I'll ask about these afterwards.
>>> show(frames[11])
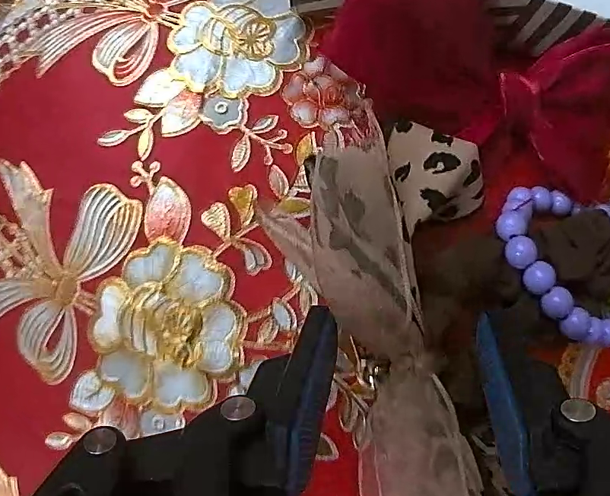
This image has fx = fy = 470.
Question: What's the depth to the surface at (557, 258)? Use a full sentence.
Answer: The depth at the surface at (557, 258) is 12.3 centimeters.

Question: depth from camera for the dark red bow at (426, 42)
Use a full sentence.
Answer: The dark red bow at (426, 42) lies at roughly 12.3 centimeters from the camera.

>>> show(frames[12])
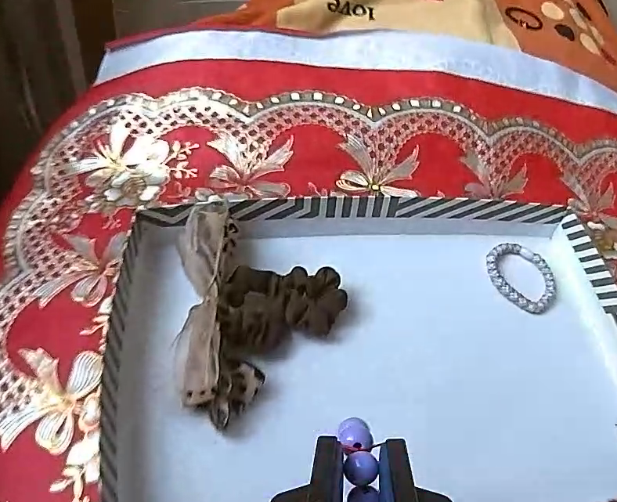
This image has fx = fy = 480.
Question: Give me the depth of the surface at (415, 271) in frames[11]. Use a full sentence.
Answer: By my estimate, the surface at (415, 271) in frames[11] is 12.3 centimeters from the camera.

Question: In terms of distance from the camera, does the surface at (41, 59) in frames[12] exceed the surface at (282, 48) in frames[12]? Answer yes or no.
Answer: Yes.

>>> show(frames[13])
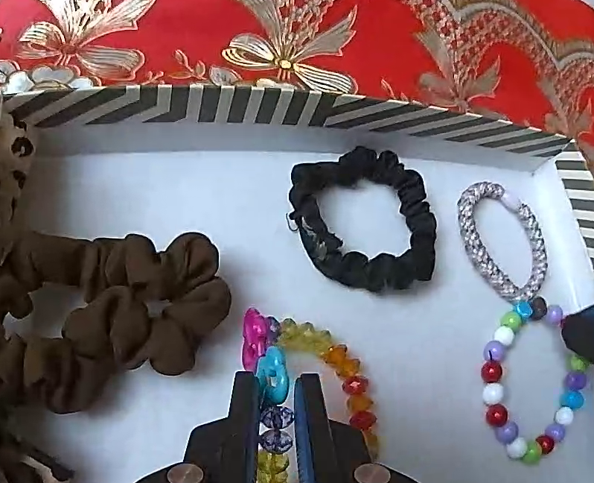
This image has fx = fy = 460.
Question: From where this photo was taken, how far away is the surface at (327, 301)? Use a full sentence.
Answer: The surface at (327, 301) sits 17.0 centimeters from the camera.

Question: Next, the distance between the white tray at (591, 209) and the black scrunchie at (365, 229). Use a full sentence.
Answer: The distance from the white tray at (591, 209) to the black scrunchie at (365, 229) is 13.0 centimeters.

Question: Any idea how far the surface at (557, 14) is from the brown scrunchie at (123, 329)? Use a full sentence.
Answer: The brown scrunchie at (123, 329) lies at a distance from the surface at (557, 14) of about 37.3 centimeters.

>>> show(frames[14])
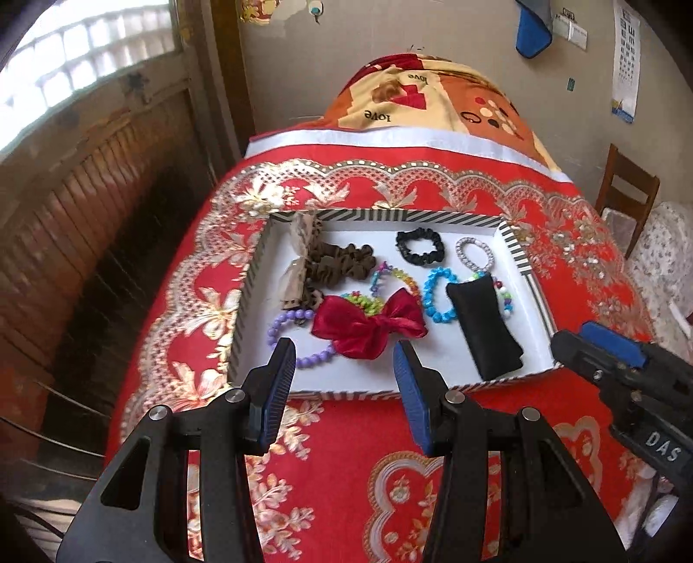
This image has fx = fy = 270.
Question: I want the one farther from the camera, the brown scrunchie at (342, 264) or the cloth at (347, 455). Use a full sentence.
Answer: As for the brown scrunchie at (342, 264) and the cloth at (347, 455), the farther away is the brown scrunchie.

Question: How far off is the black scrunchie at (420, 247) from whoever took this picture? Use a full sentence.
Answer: Along the camera's viewing axis, the black scrunchie at (420, 247) is 33.5 centimeters out.

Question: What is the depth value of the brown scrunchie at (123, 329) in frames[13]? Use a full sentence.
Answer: Looking through the camera, the brown scrunchie at (123, 329) in frames[13] is about 12.6 centimeters away.

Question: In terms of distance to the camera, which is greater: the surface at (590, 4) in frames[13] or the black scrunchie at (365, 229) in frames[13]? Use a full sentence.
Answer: Out of the surface at (590, 4) in frames[13] and the black scrunchie at (365, 229) in frames[13], the one further from the camera is the surface at (590, 4) in frames[13].

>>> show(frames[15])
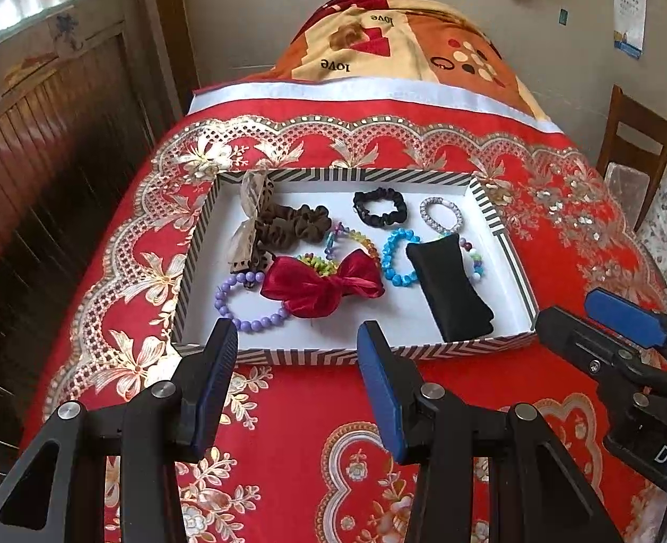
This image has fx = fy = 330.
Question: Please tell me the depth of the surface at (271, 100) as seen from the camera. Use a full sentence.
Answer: Seen from the camera, the surface at (271, 100) lies at a depth of 46.5 centimeters.

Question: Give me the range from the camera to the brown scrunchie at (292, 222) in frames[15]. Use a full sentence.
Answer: The estimated depth of the brown scrunchie at (292, 222) in frames[15] from the camera is 34.1 centimeters.

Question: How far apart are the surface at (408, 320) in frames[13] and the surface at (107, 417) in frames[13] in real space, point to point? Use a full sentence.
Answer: distance from the surface at (408, 320) in frames[13] to the surface at (107, 417) in frames[13] is roughly 11.7 centimeters

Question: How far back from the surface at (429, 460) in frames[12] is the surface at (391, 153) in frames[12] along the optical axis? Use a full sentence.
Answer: How much farther the surface at (391, 153) in frames[12] is than the surface at (429, 460) in frames[12] from the camera: 16.6 centimeters.

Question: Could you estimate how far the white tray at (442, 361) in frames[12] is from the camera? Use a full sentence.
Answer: The estimated depth of the white tray at (442, 361) in frames[12] from the camera is 28.5 centimeters.

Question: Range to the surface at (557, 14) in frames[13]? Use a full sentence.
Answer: The range from the camera to the surface at (557, 14) in frames[13] is 29.2 centimeters.

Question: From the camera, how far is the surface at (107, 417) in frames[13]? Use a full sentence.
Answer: The estimated depth of the surface at (107, 417) in frames[13] from the camera is 13.0 centimeters.

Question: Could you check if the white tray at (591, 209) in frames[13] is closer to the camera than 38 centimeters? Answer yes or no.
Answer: Yes.

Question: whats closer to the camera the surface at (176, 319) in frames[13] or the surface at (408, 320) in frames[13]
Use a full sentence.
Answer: Between the surface at (176, 319) in frames[13] and the surface at (408, 320) in frames[13], the one more in the foreground is the surface at (176, 319) in frames[13].

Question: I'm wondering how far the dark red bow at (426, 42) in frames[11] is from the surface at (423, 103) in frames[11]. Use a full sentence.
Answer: Between the surface at (423, 103) in frames[11] and the dark red bow at (426, 42) in frames[11], the distance is 1.9 centimeters.

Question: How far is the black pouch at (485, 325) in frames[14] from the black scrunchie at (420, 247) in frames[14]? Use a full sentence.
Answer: The real-world distance between the black pouch at (485, 325) in frames[14] and the black scrunchie at (420, 247) in frames[14] is approximately 14.0 centimeters.

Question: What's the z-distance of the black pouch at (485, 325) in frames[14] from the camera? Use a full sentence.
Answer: The depth at the black pouch at (485, 325) in frames[14] is 23.2 centimeters.

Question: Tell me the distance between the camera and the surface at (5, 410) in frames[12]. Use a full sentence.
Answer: From the lens, the surface at (5, 410) in frames[12] is about 24.8 centimeters away.

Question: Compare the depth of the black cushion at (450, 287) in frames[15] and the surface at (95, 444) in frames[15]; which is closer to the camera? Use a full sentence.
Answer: For the black cushion at (450, 287) in frames[15] versus the surface at (95, 444) in frames[15], closer to the camera is the surface at (95, 444) in frames[15].

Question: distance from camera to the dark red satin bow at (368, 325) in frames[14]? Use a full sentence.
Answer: Relative to the camera, the dark red satin bow at (368, 325) in frames[14] sits at a depth of 23.2 centimeters.

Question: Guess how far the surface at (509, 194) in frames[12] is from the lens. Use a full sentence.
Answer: Looking through the camera, the surface at (509, 194) in frames[12] is about 40.9 centimeters away.

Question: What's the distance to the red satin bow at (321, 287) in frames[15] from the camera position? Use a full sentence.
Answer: The camera is separated from the red satin bow at (321, 287) in frames[15] by 27.2 centimeters.

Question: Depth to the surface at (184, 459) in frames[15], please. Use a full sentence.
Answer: The distance from the camera to the surface at (184, 459) in frames[15] comes out to 6.4 centimeters.

